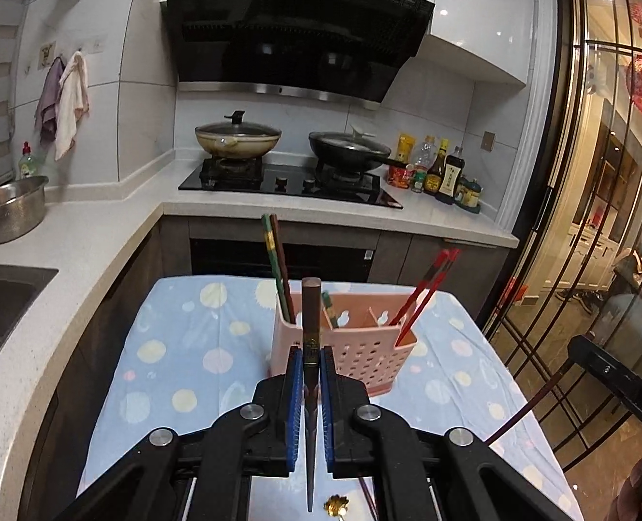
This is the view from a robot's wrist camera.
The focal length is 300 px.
Input: How far back from the lens is the speckled white counter at column 83, row 244 (cm)? Just the number.
Output: 49.6
Input: What depth would a depth sensor at the camera report for the pale blue cloth at column 184, row 350 (cm)? Just the number.
Output: 40.1
Input: What's the camera's distance to the pink plastic utensil holder at column 349, row 350 (cm)? Just the number.
Output: 32.5
Input: As seen in the photo, which lies farther from the camera: the spot at column 529, row 313 or the spot at column 146, row 431?
Output: spot at column 529, row 313
